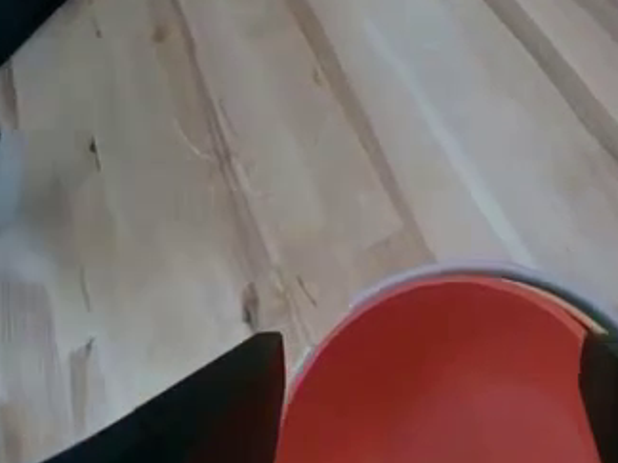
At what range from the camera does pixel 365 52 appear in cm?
43.7

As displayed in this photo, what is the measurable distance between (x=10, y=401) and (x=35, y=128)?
271 mm

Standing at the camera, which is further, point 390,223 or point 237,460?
point 390,223

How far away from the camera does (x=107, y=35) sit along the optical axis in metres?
0.637

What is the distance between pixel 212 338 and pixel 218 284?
3.8 cm

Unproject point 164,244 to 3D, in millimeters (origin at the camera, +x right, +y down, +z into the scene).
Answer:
(-110, 11, 494)

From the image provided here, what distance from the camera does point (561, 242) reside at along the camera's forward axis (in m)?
0.314

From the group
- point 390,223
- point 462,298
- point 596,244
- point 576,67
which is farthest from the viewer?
point 390,223

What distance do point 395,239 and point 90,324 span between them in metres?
0.277

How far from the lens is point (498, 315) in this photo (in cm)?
26.7

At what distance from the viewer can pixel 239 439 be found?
81mm

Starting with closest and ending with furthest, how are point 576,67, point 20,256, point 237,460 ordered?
point 237,460 < point 576,67 < point 20,256

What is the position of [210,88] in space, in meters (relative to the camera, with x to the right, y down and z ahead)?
(-0.078, -0.115, 0.521)

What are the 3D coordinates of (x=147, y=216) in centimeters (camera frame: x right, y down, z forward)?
(-12.8, -1.2, 51.7)

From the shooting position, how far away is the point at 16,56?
73.1 cm

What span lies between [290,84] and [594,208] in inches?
9.70

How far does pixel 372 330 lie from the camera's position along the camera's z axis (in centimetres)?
28.8

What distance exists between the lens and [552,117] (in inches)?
13.35

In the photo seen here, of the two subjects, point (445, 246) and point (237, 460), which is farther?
point (445, 246)

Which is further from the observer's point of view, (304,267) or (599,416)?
(304,267)

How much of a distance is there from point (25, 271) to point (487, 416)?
455 millimetres

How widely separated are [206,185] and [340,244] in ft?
0.458

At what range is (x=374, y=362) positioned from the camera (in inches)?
11.68
